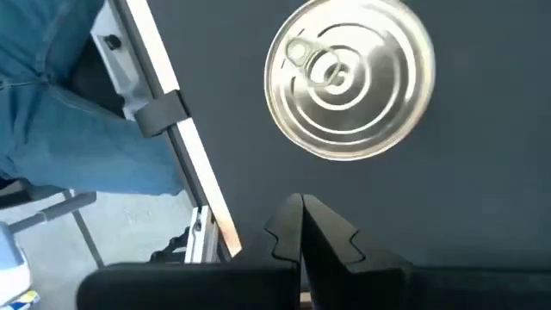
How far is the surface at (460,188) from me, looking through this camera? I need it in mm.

180 mm

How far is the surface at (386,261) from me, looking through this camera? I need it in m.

0.06 m

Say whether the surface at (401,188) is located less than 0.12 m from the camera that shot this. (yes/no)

No

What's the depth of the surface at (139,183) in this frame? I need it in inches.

20 in

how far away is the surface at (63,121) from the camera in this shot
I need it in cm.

52 cm

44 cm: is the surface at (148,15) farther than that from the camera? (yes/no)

No

